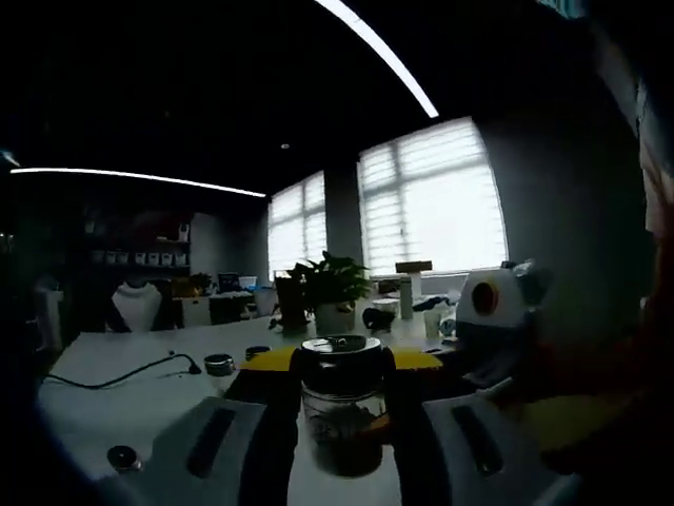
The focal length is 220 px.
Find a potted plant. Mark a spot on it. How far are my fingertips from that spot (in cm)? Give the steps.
Where the fingertips would meet: pixel (339, 336), depth ≈ 12.4 cm
Potted plant: pixel (333, 284), depth ≈ 95.7 cm
Ahead = object depth - fingertip depth = 95.7 - 12.4 = 83.3 cm
Right of the fingertips ≈ -4.3 cm
Down from the fingertips ≈ 9.3 cm
Distance = √(ahead² + right² + down²) = √(83.3² + (-4.3)² + 9.3²) = 83.9 cm
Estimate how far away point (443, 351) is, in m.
0.159
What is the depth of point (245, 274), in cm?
499.5
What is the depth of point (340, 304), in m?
0.956
